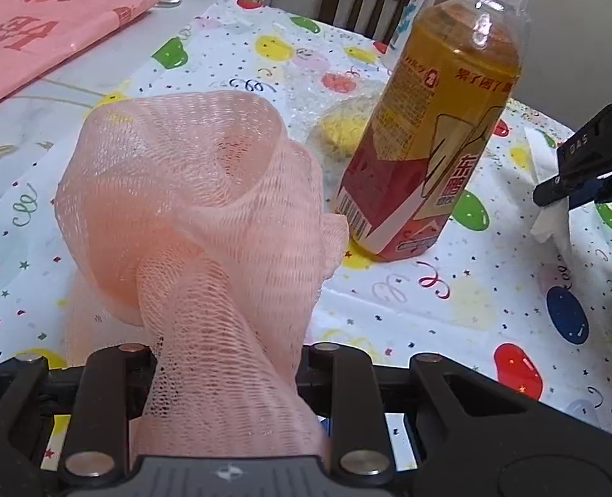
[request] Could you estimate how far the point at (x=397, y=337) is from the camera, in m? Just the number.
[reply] 0.257
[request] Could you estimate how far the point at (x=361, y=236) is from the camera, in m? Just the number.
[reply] 0.288
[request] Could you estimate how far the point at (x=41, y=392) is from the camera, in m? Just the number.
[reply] 0.081
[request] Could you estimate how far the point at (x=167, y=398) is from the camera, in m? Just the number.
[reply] 0.083
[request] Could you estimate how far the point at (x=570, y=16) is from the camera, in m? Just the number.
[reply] 1.036
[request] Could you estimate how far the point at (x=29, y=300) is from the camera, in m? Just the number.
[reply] 0.201
